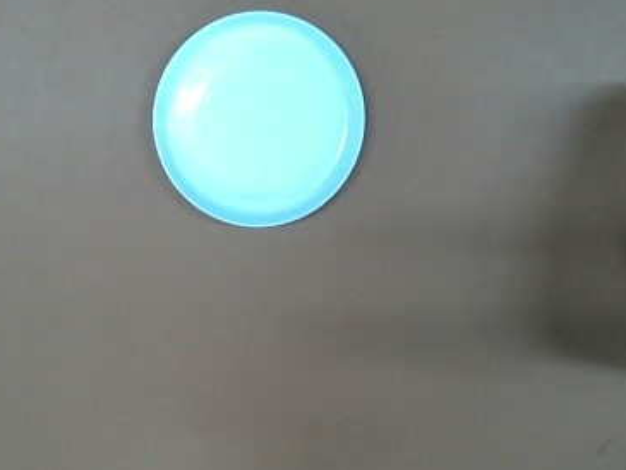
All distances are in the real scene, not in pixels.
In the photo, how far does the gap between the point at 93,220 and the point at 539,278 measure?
0.417 m

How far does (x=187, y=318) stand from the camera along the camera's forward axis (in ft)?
2.043

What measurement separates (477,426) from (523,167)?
0.818 ft

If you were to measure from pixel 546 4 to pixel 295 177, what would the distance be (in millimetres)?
259

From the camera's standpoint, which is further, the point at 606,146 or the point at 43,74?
the point at 606,146

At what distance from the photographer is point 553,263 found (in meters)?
0.639

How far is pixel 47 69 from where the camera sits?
1.911 feet

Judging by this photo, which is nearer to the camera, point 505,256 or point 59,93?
point 59,93

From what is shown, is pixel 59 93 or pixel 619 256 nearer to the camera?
pixel 59 93

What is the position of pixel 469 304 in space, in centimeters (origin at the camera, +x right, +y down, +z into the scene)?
(14.3, 6.6, 63.9)

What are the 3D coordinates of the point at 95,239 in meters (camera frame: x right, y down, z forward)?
(-0.205, 0.004, 0.606)

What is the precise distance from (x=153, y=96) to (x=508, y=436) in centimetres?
46.6

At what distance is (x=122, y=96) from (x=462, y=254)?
1.122 ft

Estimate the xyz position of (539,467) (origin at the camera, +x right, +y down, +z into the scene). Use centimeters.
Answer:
(21.9, 22.8, 66.7)

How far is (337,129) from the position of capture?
599mm

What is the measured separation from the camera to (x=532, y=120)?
2.032ft

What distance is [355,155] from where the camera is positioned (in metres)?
0.600

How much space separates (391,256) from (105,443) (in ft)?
1.100

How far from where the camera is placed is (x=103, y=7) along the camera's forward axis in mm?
579

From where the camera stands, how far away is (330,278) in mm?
627

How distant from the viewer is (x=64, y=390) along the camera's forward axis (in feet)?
2.048
